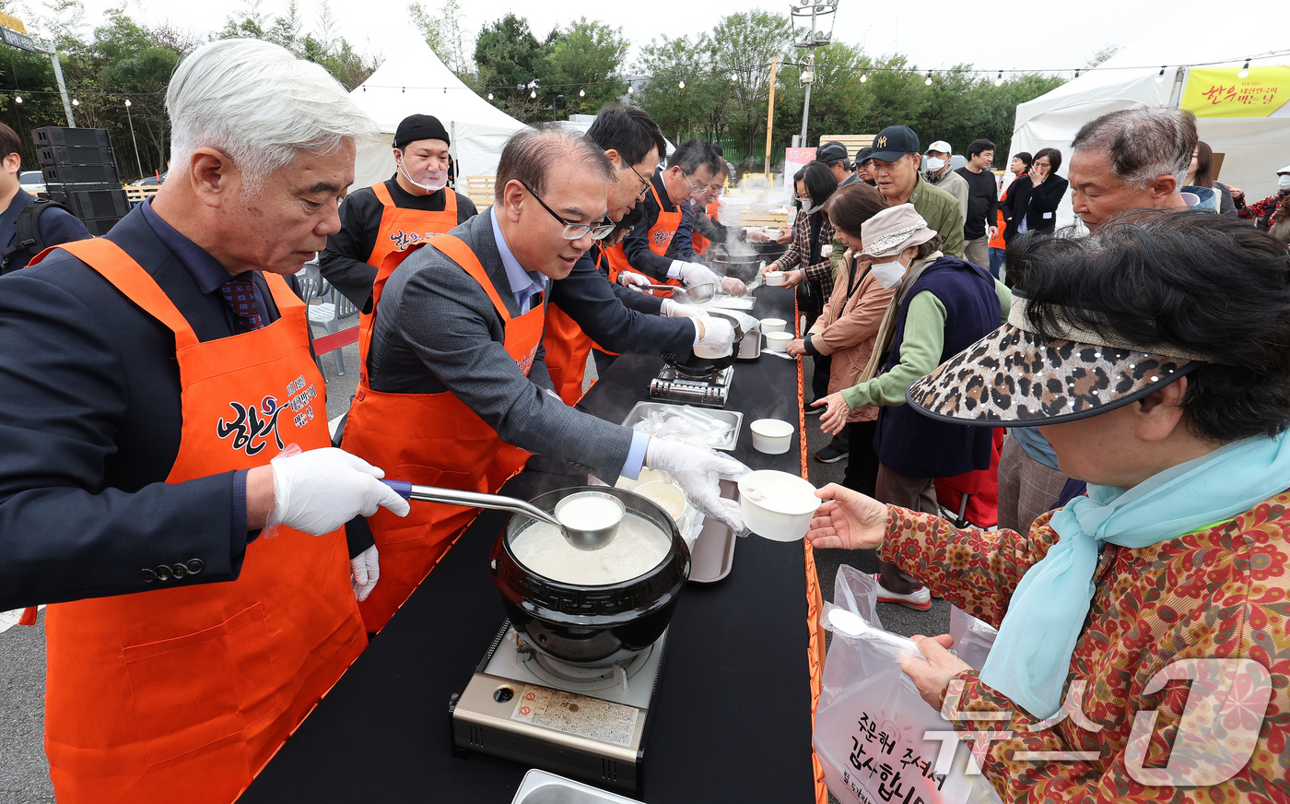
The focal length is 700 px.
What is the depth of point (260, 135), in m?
1.011
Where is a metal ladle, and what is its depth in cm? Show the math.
Pixel: (516, 509)
Edge pixels: (382, 480), (616, 532)
Size in the image = sqrt((616 - 382)^2 + (532 - 480)^2) = 240 px
Real size: about 35.6 cm
Distance = focal length * real size / size in the image = 700 * 35.6 / 240 = 103.8 cm
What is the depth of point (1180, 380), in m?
0.794
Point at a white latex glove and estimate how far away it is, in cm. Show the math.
Pixel: (328, 490)
Edge pixels: (274, 490), (406, 501)
Size in the image = sqrt((406 - 274)^2 + (501 - 490)^2) = 132 px
Real size: about 19.4 cm
Distance = focal length * real size / size in the image = 700 * 19.4 / 132 = 102.9 cm
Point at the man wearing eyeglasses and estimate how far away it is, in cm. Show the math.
Pixel: (493, 361)
Edge pixels: (377, 629), (558, 133)
Size in the image = sqrt((558 - 377)^2 + (629 - 133)^2) = 528 px
Real size: about 112.2 cm
Distance = focal length * real size / size in the image = 700 * 112.2 / 528 = 148.8 cm
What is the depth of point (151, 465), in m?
1.009
